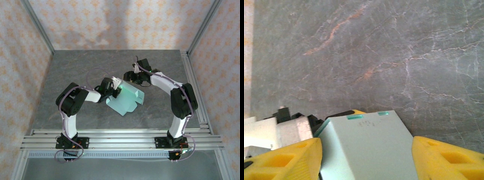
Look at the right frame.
horizontal and vertical end effector correction for the box seen at (371, 150): Right by 4 millimetres, down by 22 millimetres.
fingers to the box seen at (371, 150) forward along the gripper's pointing direction: 14 millimetres.
